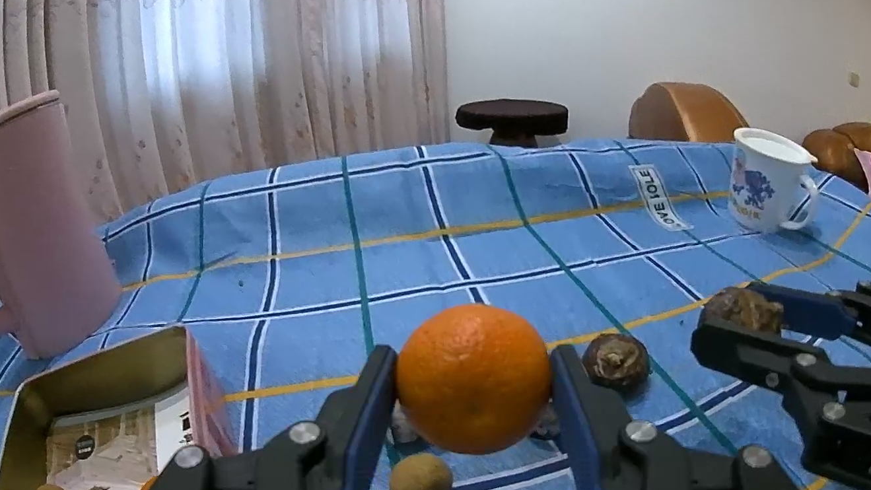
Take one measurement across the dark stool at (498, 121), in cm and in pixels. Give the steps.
Actual span ≈ 58.0 cm
Endpoints: (455, 119), (567, 125)
Span in pixels = √((567 - 455)² + (125 - 119)²) = 112 px
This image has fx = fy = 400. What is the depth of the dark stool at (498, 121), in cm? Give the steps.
Distance from the camera = focal length · actual span / span in pixels = 400 · 58.0 / 112 = 207.1 cm
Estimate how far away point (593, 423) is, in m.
0.080
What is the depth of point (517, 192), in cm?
38.3
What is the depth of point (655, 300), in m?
0.269
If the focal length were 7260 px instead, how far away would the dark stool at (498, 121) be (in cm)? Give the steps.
Distance from the camera = focal length · actual span / span in pixels = 7260 · 58.0 / 112 = 3759.6 cm
